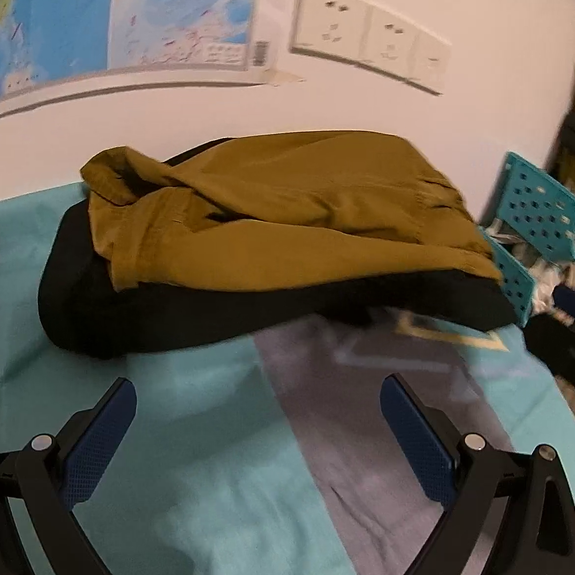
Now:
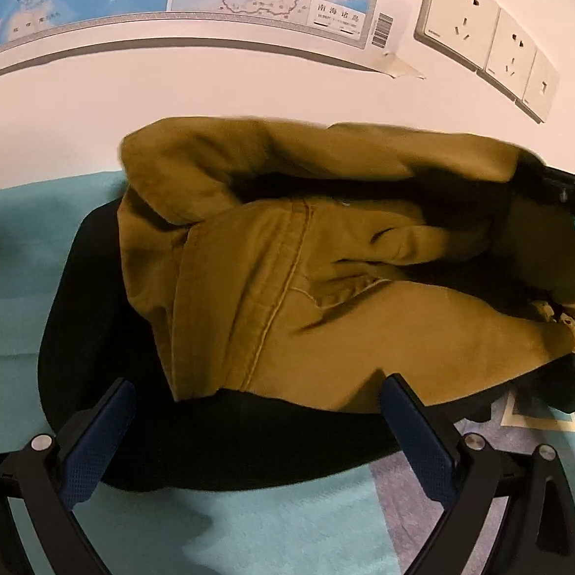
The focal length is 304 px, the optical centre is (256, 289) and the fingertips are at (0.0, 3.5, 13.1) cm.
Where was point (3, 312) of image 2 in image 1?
[7, 281]
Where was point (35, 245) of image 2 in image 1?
[28, 238]
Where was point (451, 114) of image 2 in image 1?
[336, 103]
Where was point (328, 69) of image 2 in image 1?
[222, 90]
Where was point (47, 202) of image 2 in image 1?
[35, 207]
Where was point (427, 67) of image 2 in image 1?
[305, 71]
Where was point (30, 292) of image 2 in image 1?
[27, 267]
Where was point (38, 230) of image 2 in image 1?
[30, 227]
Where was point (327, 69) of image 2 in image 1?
[221, 90]
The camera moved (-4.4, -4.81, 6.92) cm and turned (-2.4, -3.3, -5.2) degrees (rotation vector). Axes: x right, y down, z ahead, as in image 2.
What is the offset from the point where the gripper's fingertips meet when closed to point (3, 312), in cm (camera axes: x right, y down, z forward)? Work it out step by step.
Same point in image 1: (7, 281)
Lens distortion: too large to triangulate
Estimated depth ~ 14.5 cm
Right of the camera ~ -16.3 cm
Down from the camera ~ 1.5 cm
Offset = (right, down, depth) - fingertips = (-16.3, 1.5, 14.5) - (0.0, 3.5, 13.1) = (-16.3, -2.0, 1.4) cm
Between the fingers? no
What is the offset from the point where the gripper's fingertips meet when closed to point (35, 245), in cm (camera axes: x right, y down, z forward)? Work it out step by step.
Same point in image 1: (28, 238)
Lens distortion: too large to triangulate
Estimated depth ~ 17.9 cm
Right of the camera ~ -16.3 cm
Down from the camera ~ -3.2 cm
Offset = (right, down, depth) - fingertips = (-16.3, -3.2, 17.9) - (0.0, 3.5, 13.1) = (-16.3, -6.7, 4.8) cm
Between the fingers? no
